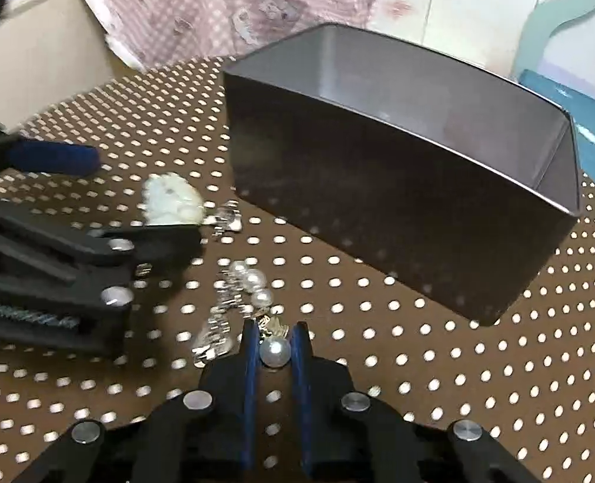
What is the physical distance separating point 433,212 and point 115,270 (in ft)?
0.34

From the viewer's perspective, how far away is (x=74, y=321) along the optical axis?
0.08 m

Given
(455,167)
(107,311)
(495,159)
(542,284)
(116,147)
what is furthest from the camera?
(116,147)

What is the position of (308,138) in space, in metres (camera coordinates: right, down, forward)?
(0.004, -0.038, 0.130)

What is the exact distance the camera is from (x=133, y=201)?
0.18 metres

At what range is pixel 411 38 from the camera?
1209 mm

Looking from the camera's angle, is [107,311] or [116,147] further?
[116,147]

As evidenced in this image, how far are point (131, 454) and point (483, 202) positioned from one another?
0.389 feet

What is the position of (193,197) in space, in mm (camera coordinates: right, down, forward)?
(-50, -22, 171)

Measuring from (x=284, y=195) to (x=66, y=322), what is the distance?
4.18 inches

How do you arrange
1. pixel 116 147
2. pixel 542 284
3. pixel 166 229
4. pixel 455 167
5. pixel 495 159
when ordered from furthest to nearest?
1. pixel 116 147
2. pixel 495 159
3. pixel 542 284
4. pixel 166 229
5. pixel 455 167

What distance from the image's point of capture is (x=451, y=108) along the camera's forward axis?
17.7cm

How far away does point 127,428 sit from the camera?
0.07 metres

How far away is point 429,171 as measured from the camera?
11.0 cm

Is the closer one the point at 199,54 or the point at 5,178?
the point at 5,178

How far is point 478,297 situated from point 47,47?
1005 mm

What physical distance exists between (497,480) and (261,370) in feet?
0.29

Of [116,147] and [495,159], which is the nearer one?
[495,159]

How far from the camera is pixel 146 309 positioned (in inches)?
5.45

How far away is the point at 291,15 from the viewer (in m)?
0.79

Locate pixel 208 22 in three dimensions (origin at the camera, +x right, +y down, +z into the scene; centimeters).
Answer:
(-18.0, -46.2, 64.8)

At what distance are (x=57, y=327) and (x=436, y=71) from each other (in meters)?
0.20

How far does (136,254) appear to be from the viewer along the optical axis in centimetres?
11.0
